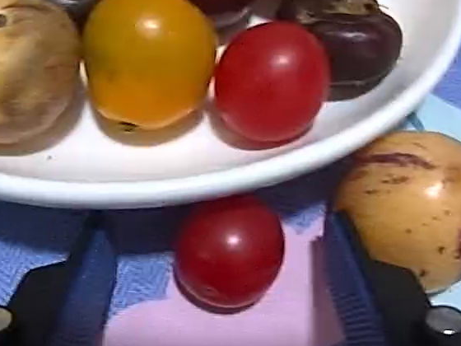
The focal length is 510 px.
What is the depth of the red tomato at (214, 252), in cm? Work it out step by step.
True size ≈ 2.5 cm
Endpoints: (174, 252), (283, 252)
Size in the image = 283 − 174 = 109 px
Distance = focal length × true size / size in the image = 510 × 2.5 / 109 = 11.7 cm
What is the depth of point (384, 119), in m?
0.117
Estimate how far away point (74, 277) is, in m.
0.091
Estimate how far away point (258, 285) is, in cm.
11.2
